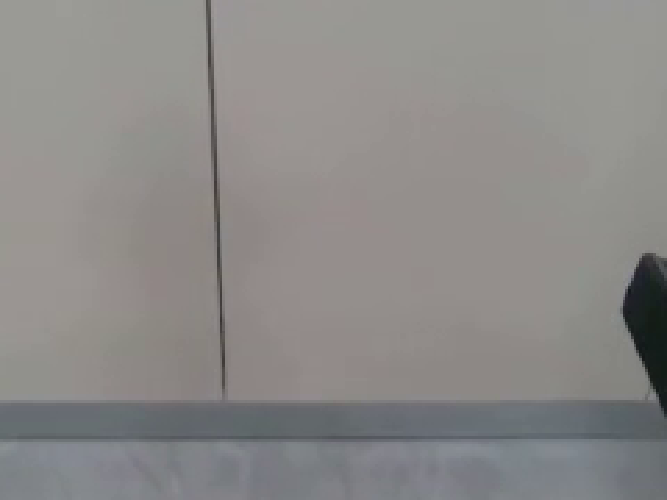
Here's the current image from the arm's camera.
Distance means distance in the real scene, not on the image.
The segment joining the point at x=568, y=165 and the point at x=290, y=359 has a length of 303 millimeters.
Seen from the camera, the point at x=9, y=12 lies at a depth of 625 millimeters.
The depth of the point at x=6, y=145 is 687 millimeters.
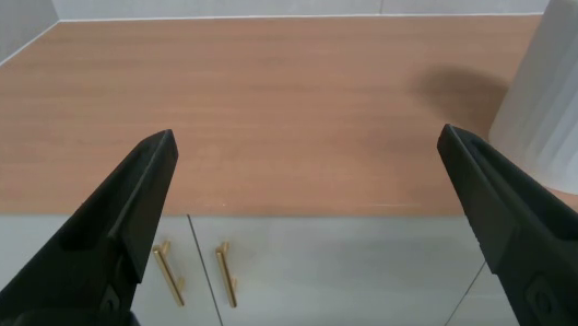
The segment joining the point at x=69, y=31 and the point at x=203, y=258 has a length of 660 millimeters.
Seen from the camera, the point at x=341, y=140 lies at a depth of 485 millimeters.
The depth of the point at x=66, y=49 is 716 millimeters.
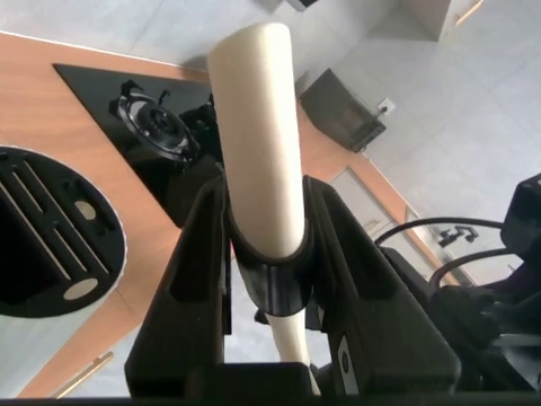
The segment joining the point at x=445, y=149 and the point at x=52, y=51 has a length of 1863 millimeters.
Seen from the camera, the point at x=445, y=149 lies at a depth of 1979 millimeters.
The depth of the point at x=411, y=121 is 2013 millimeters.
